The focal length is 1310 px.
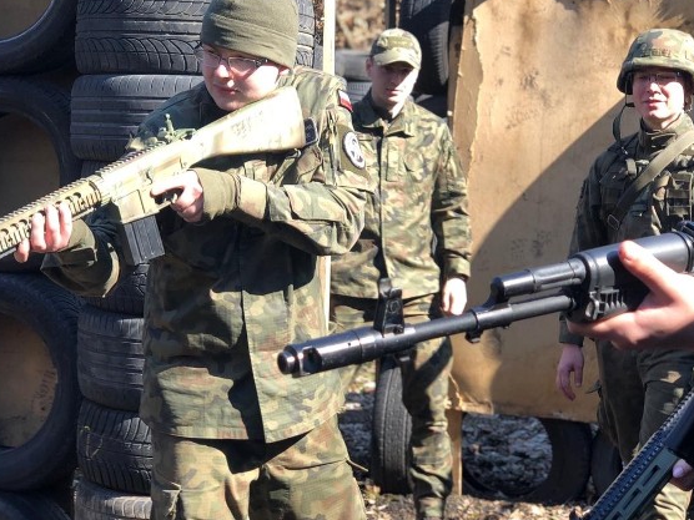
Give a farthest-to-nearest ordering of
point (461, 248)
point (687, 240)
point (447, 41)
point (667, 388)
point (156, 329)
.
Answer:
1. point (447, 41)
2. point (461, 248)
3. point (667, 388)
4. point (156, 329)
5. point (687, 240)

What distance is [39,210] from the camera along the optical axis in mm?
3382

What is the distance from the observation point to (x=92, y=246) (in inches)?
140

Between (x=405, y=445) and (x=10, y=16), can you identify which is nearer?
(x=10, y=16)

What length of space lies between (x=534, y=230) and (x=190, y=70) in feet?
9.11

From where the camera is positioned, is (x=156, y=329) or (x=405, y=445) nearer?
(x=156, y=329)

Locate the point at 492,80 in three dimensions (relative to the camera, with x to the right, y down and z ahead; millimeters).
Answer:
(748, -925, 6749)

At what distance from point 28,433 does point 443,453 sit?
198 centimetres

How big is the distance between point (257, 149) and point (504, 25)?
3.30 m

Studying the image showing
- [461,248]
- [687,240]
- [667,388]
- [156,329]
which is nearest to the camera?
[687,240]

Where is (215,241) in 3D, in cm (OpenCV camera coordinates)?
(-38, -5, 375)

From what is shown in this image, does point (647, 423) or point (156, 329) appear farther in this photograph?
point (647, 423)

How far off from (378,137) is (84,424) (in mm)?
2192

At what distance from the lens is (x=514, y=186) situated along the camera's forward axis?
6796mm

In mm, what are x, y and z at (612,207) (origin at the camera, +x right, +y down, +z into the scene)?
(986, -195, 4900)

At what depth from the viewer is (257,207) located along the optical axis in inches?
140

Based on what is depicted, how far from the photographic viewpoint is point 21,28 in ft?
17.1

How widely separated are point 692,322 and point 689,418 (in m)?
0.76

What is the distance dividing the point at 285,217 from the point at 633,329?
4.96 feet

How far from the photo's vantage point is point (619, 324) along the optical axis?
228 centimetres

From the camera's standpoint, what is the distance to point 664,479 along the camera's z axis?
3.78m

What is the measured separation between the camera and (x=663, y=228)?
470 centimetres

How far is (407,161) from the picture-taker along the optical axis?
6103mm
